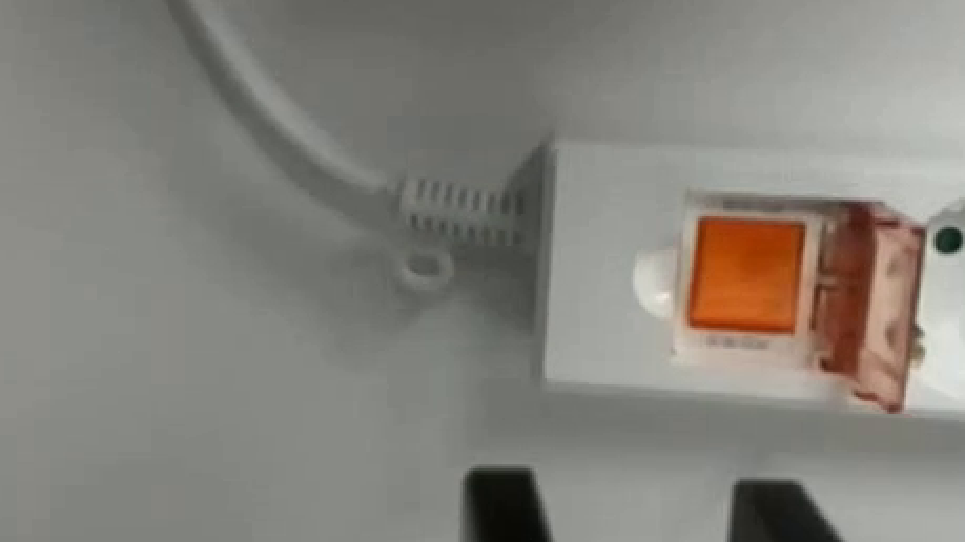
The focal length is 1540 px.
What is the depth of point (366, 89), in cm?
33.2
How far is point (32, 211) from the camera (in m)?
0.351
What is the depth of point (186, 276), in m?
0.350
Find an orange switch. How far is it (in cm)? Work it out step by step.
Position in the image: (749, 251)
Edge pixels: (742, 330), (749, 219)
Apparent span = sqrt((749 - 742)^2 + (330 - 219)^2) = 111 px
Actual span ≈ 2.2 cm
Distance = focal length * actual span / apparent span = 1540 * 2.2 / 111 = 30.5 cm
